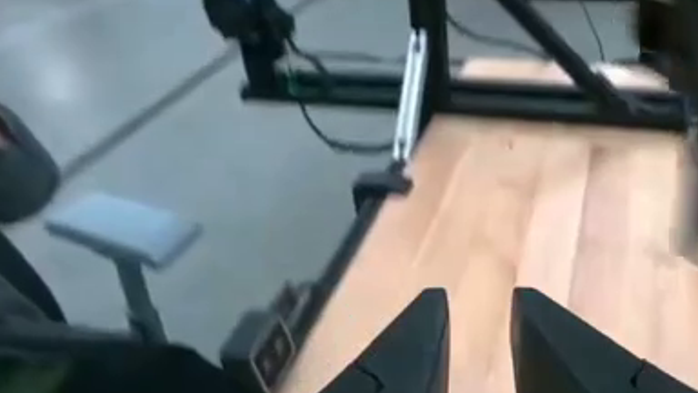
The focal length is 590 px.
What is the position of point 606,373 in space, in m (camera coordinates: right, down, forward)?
(0.031, 0.022, 0.068)

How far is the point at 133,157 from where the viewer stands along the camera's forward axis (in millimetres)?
2473

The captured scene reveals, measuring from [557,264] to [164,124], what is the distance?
242.5 cm

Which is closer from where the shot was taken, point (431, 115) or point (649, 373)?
point (649, 373)

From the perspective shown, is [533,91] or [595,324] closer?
[595,324]

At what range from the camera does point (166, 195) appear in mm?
2206

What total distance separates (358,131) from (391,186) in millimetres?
182

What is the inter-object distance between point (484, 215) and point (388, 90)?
271 mm

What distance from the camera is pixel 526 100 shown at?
706 mm

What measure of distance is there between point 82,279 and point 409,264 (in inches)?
57.48

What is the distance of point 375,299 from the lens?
492 mm

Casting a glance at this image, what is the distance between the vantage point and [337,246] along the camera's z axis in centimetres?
55.8

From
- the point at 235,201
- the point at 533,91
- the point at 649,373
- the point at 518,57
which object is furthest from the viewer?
the point at 235,201

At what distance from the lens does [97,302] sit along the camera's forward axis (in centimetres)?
165.9

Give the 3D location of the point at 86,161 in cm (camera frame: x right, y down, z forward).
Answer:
(-102.6, -13.8, 250.2)

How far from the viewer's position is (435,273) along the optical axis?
505 millimetres

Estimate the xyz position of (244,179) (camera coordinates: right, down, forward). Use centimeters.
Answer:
(-36.9, -6.1, 222.0)

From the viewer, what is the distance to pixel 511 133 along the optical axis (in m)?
0.673

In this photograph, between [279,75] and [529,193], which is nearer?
[529,193]

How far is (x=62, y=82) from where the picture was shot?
125.71 inches

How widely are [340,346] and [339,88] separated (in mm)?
431

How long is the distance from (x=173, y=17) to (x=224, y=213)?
2.241 meters

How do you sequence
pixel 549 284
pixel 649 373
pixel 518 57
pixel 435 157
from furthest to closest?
1. pixel 518 57
2. pixel 435 157
3. pixel 549 284
4. pixel 649 373
